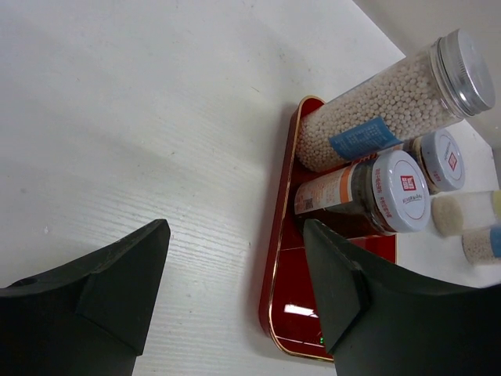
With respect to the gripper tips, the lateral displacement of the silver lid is 14.5 centimeters right.
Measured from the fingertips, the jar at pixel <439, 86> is 16.3 centimeters away.
